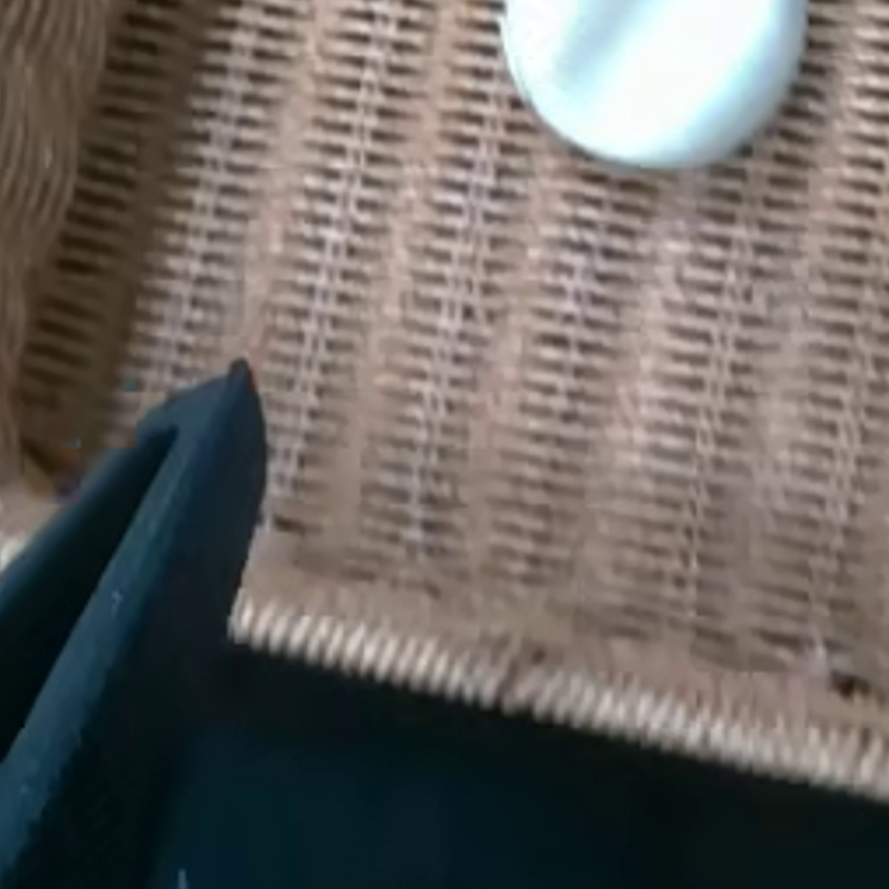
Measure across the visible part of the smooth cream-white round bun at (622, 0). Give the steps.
Actual span ≈ 5.7 cm
Edge pixels: (505, 0), (803, 0)
Span in the image = 803 - 505 = 298 px
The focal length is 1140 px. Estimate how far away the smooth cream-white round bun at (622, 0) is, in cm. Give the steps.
Distance = focal length × actual span / span in the image = 1140 × 5.7 / 298 = 21.8 cm
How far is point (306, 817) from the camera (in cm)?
24.1
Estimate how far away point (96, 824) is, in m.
0.083
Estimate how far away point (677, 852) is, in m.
0.236
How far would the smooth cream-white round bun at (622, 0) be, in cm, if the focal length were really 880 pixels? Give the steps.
Distance = focal length × actual span / span in the image = 880 × 5.7 / 298 = 16.8 cm
